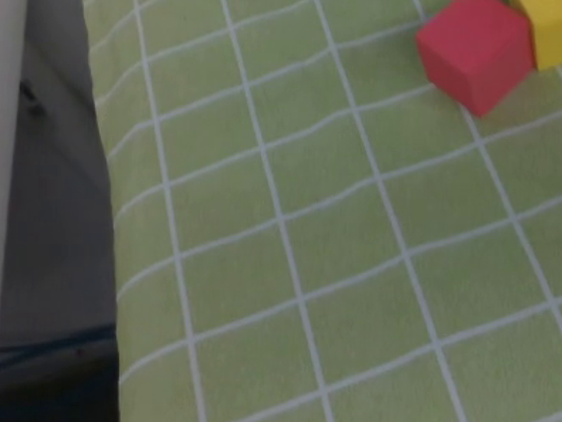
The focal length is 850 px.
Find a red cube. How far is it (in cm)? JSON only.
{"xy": [476, 51], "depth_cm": 39.0}
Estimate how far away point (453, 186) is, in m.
0.396
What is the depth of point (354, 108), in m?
0.432
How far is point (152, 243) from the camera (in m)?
0.410
